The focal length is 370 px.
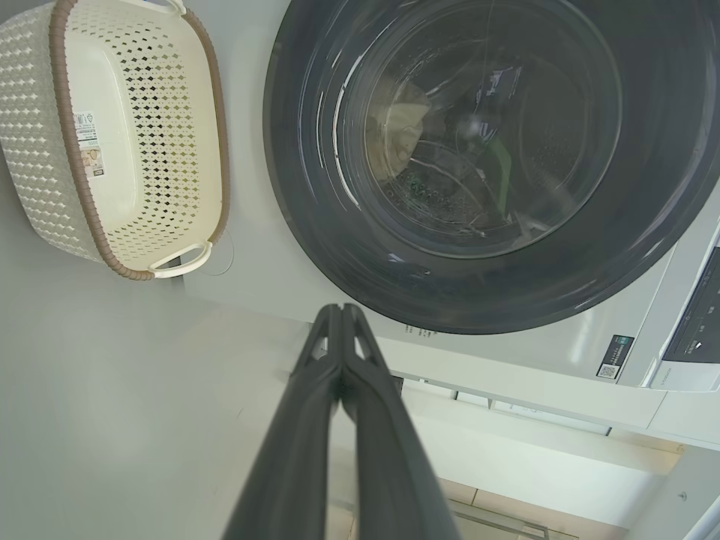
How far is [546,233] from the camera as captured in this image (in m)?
0.44

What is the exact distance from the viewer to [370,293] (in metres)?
0.48

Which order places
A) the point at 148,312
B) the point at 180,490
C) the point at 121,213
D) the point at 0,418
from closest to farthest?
the point at 0,418 → the point at 121,213 → the point at 148,312 → the point at 180,490

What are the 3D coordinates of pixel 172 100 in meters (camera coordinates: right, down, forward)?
(-0.239, -0.217, 0.445)

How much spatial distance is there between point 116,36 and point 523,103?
0.45 metres

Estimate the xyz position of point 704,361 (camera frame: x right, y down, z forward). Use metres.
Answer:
(0.428, 0.113, 0.462)

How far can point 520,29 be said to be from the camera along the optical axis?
0.38 m

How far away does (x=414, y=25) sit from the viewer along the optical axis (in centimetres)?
39.5

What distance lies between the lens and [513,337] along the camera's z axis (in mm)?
491

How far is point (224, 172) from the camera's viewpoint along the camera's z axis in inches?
19.06

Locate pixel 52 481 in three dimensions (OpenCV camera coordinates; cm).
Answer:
(-41.3, 28.6, 45.8)

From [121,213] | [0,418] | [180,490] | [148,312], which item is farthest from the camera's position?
[180,490]

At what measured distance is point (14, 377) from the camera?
398 mm

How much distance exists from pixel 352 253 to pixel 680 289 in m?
0.39

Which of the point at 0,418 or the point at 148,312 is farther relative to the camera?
the point at 148,312

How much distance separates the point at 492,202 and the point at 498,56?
0.16 m

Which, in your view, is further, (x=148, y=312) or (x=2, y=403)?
(x=148, y=312)

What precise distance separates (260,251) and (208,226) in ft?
0.27

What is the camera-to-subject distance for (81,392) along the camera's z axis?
495 mm

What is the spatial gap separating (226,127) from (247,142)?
3.5 cm

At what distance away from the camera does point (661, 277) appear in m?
0.43

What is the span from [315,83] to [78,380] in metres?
0.52
